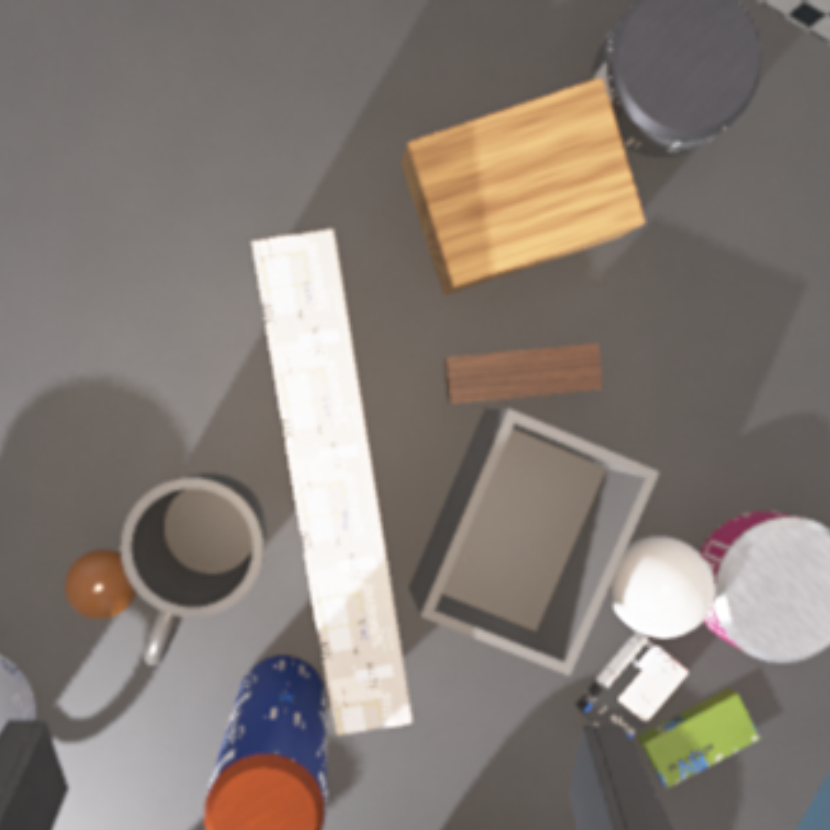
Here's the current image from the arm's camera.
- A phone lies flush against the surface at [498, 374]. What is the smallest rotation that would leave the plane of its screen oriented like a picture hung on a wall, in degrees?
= 90
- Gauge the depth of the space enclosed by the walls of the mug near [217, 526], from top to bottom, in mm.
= 61
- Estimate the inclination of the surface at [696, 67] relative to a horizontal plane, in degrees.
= 0
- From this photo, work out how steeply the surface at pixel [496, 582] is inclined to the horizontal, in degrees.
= 0
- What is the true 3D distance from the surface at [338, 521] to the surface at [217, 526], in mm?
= 107
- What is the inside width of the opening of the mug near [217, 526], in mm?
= 62
